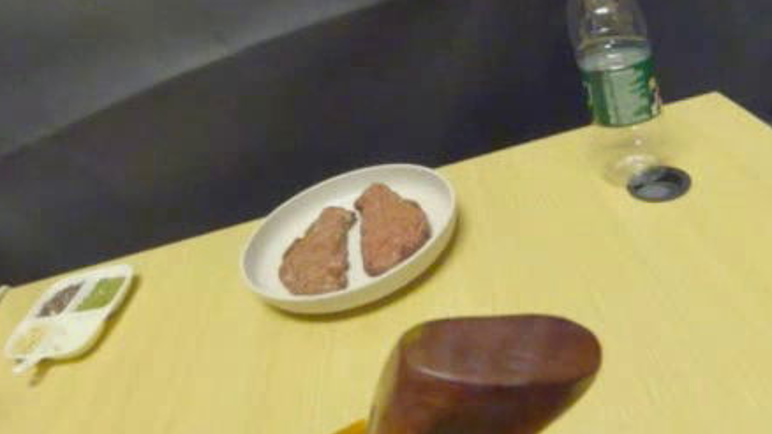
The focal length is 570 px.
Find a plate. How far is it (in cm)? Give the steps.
Pixel: (418, 182)
Endpoints: (241, 271), (455, 210)
Span in pixels = √((455 − 241)² + (271 − 210)²) = 223 px
True span ≈ 20.0 cm
Distance = focal length × true span / span in pixels = 570 × 20.0 / 223 = 51.1 cm
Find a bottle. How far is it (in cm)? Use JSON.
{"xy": [607, 32], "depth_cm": 38.5}
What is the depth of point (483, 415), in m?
0.074
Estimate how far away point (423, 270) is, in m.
0.435
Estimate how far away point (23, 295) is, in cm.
64.0
